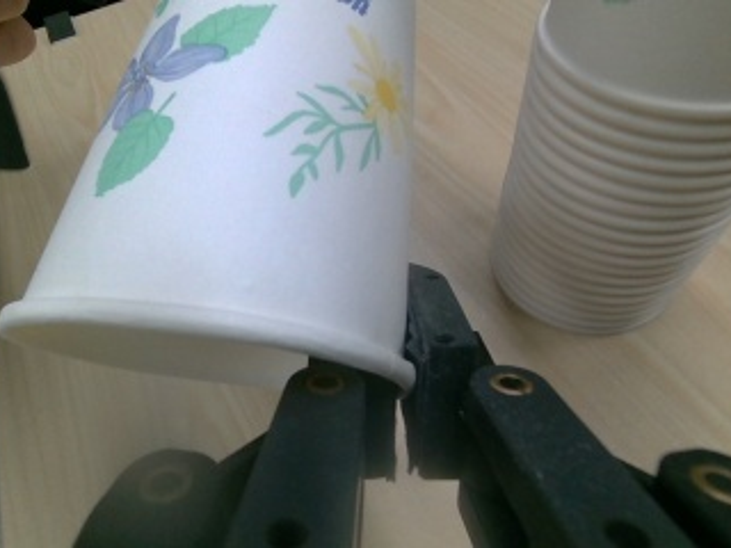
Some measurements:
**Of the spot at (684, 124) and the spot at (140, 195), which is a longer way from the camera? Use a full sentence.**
Looking at the spot at (684, 124) and the spot at (140, 195), the one further back is the spot at (684, 124).

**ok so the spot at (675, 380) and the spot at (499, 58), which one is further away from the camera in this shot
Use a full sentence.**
Comparing the spot at (675, 380) with the spot at (499, 58), the object at greater depth is the spot at (499, 58).

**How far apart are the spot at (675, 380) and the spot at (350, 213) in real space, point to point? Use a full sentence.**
In the real scene, the spot at (675, 380) and the spot at (350, 213) are separated by 161 millimetres, point to point.

